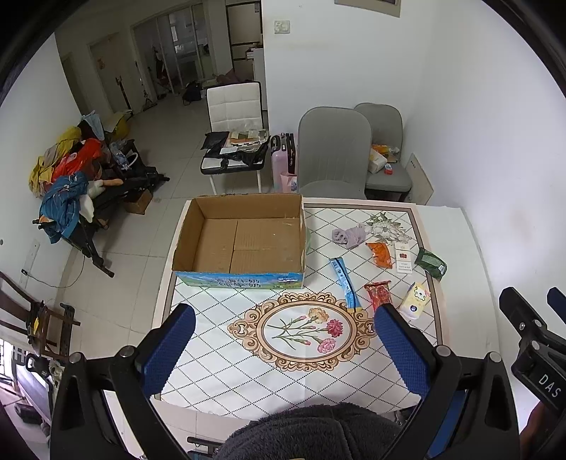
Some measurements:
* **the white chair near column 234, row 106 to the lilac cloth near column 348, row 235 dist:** 1272 mm.
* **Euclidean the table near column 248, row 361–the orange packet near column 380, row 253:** 459 mm.
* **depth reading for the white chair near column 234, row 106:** 1302 mm.
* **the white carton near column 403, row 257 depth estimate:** 609 mm.
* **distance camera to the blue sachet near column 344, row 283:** 558 mm.
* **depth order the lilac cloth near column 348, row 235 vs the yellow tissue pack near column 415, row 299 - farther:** The lilac cloth.
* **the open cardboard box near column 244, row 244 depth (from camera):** 639 mm.
